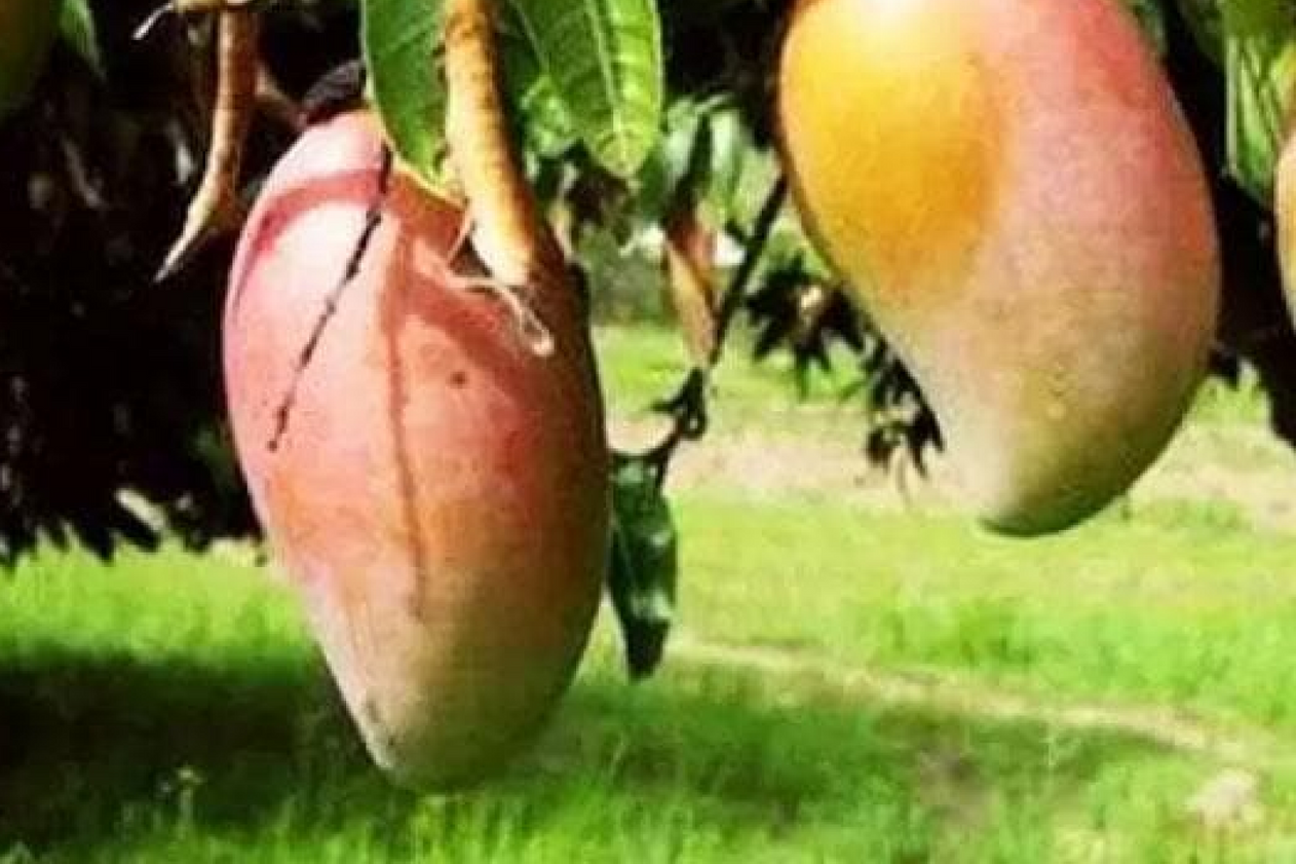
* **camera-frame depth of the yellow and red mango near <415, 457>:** 46.7 inches
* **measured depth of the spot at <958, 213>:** 45.7 inches
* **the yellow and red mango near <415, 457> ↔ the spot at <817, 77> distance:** 4.1 inches
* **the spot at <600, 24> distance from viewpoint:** 50.3 inches
